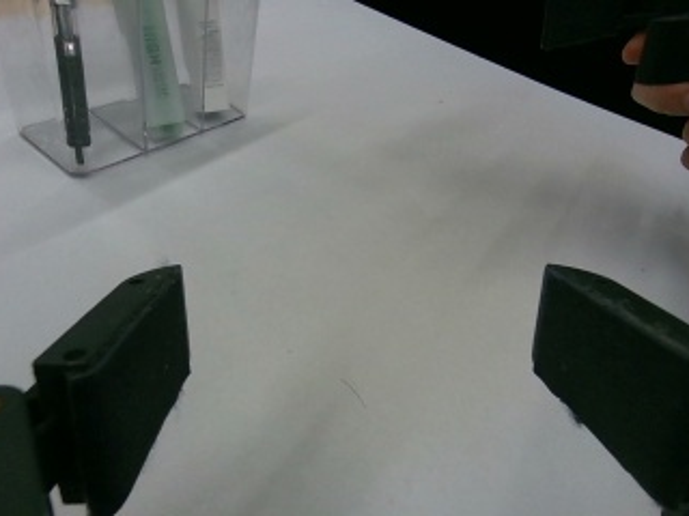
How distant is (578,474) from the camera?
0.591 feet

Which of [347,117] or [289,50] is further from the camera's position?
[289,50]

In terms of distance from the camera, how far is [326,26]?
1.632 feet

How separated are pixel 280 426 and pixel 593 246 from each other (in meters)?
0.234

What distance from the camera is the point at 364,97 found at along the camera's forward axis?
15.18 inches

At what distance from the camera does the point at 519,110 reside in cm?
44.0

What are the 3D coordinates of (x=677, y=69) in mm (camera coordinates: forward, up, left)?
(176, 69, -122)

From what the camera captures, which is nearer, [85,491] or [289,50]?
[85,491]

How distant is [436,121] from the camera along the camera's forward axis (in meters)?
0.383

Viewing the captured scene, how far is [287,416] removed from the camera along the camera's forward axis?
168 mm

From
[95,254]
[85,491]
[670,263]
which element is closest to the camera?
[85,491]

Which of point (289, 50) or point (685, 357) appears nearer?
point (685, 357)

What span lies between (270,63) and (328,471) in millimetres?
340

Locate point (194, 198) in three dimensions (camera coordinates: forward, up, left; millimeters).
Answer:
(244, 31, 79)

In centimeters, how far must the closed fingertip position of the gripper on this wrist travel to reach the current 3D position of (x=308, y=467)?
7.8

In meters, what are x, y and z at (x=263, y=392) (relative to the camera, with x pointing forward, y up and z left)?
(0.173, -0.050, 0.030)

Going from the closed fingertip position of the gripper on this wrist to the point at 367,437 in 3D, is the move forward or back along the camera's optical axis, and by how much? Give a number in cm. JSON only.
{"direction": "forward", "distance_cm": 5.6}

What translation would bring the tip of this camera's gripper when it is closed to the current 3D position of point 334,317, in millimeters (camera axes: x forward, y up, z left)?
(94, -19, 9)

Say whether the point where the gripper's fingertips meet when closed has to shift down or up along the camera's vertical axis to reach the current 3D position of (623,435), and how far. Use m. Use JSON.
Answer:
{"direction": "down", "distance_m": 0.021}

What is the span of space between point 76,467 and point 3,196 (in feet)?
0.660

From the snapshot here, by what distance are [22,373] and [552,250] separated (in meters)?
0.273

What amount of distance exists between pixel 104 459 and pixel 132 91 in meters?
0.213

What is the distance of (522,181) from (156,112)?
0.249 metres

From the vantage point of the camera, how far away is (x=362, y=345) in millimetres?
200

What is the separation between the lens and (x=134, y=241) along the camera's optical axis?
21.2cm

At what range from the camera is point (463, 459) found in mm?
173

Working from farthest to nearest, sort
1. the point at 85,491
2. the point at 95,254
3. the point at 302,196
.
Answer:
the point at 302,196 > the point at 95,254 > the point at 85,491
